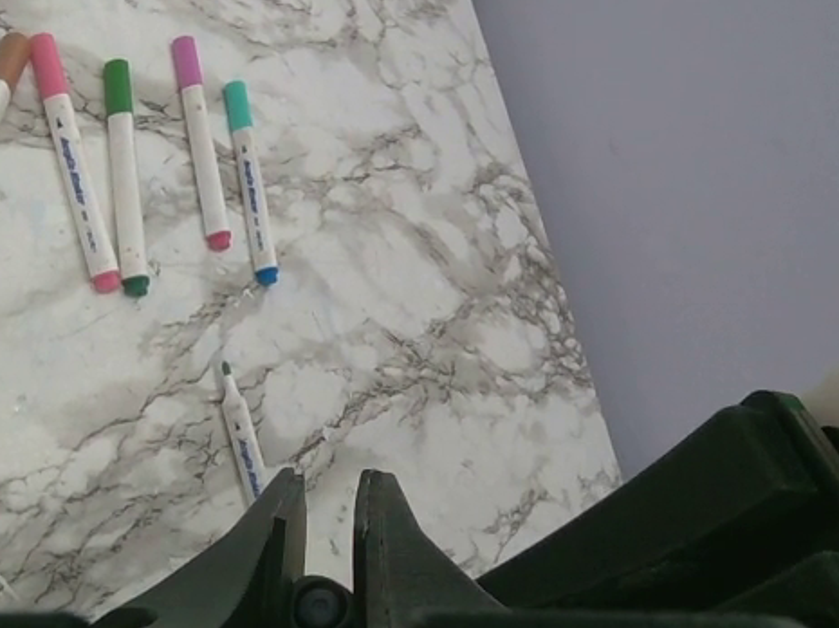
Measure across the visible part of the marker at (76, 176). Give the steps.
Real size ≈ 12.3 cm
Endpoints: (37, 34), (109, 291)
Size in pixels = sqrt((109 - 37)^2 + (291 - 34)^2) = 267 px
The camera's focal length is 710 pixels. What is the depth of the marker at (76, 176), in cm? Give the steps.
Depth = focal length * real size / size in pixels = 710 * 12.3 / 267 = 32.7 cm
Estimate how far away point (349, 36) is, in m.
0.524
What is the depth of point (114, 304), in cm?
32.9
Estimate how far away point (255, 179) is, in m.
0.403
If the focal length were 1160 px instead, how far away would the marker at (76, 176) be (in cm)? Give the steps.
Depth = focal length * real size / size in pixels = 1160 * 12.3 / 267 = 53.4 cm
